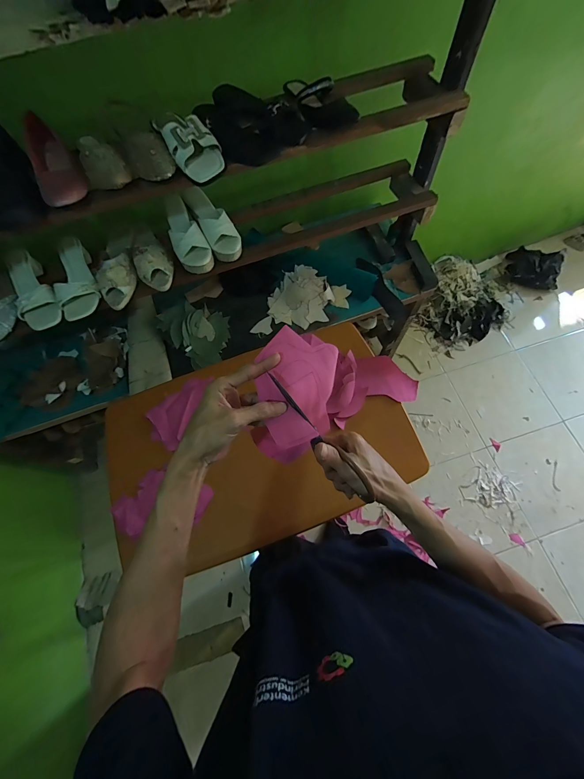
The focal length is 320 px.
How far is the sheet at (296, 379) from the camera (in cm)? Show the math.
Edges: (296, 333), (283, 453)
Real size parallel to the image plane ≈ 16.1 cm
Size in pixels = sqrt((296 - 283)^2 + (453 - 333)^2) = 121 px
Distance = focal length * real size / size in pixels = 320 * 16.1 / 121 = 42.6 cm
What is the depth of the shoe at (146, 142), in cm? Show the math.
Edges: (118, 101), (161, 182)
Real size parallel to the image plane ≈ 17.7 cm
Size in pixels = sqrt((161 - 118)^2 + (182 - 101)^2) = 92 px
Distance = focal length * real size / size in pixels = 320 * 17.7 / 92 = 61.6 cm
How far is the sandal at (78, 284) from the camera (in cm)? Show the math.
Edges: (63, 240), (84, 318)
Real size parallel to the image plane ≈ 20.4 cm
Size in pixels = sqrt((84 - 63)^2 + (318 - 240)^2) = 81 px
Distance = focal length * real size / size in pixels = 320 * 20.4 / 81 = 80.6 cm
